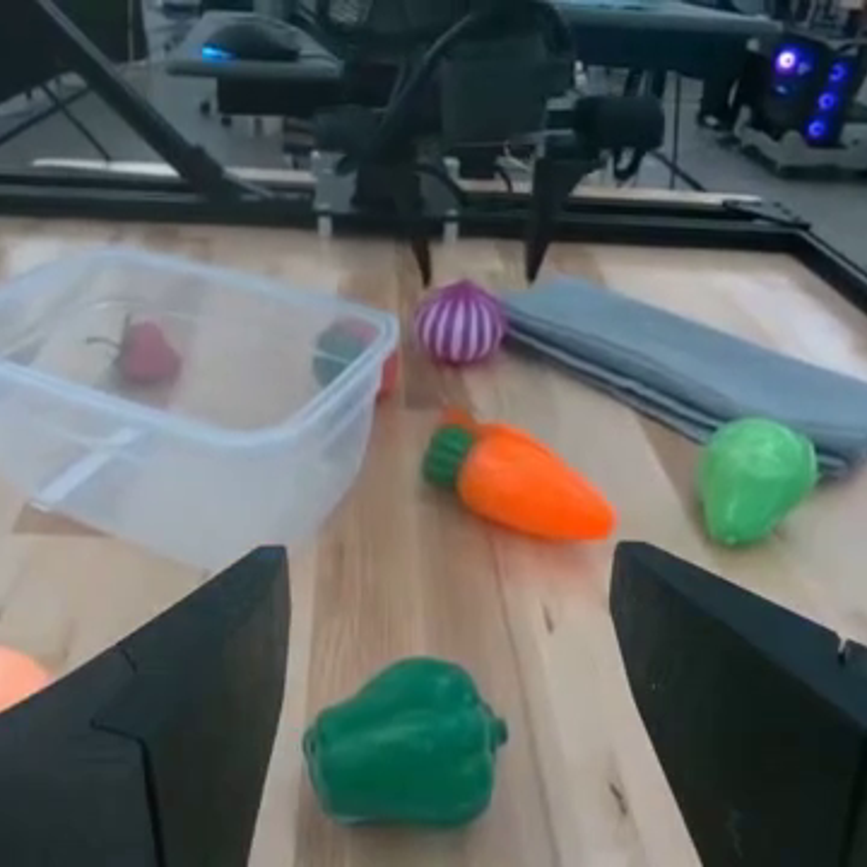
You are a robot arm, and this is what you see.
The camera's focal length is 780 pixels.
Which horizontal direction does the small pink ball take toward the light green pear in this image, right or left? right
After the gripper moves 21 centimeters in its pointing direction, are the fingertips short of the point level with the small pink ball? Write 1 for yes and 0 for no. 1
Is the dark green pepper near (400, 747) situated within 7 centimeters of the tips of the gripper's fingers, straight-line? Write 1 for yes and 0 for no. 0
